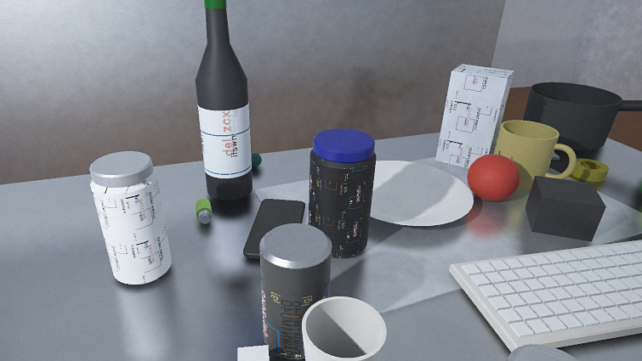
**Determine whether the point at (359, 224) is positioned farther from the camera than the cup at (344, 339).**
yes

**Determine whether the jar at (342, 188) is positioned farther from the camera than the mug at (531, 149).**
no

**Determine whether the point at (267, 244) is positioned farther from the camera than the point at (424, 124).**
no

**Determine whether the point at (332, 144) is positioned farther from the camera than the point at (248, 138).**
no

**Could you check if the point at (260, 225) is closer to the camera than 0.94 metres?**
yes

